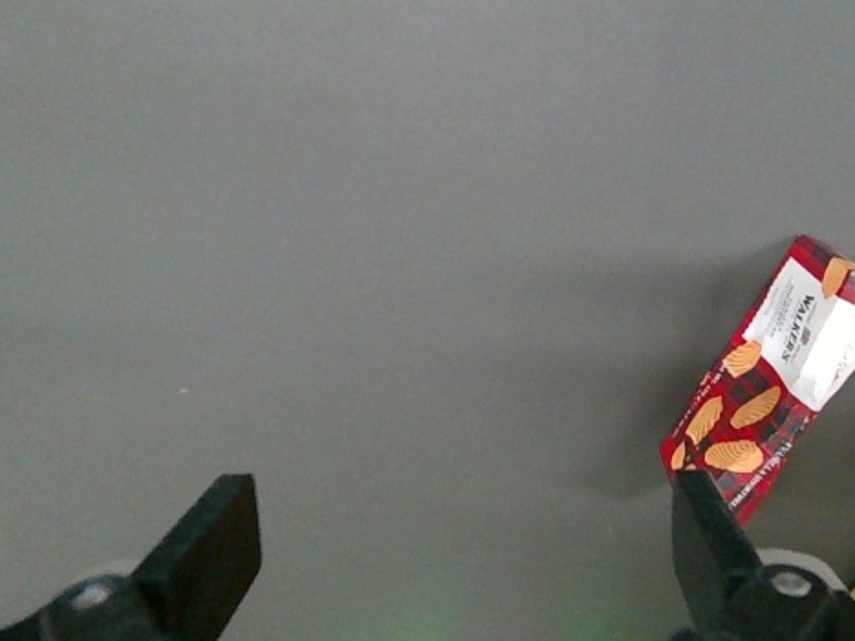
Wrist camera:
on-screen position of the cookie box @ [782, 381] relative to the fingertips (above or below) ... above
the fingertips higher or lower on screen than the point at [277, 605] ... higher
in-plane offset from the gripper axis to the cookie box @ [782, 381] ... 19.8 cm to the right, then 8.9 cm down
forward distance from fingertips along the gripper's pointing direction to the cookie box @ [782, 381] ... 30.7 cm
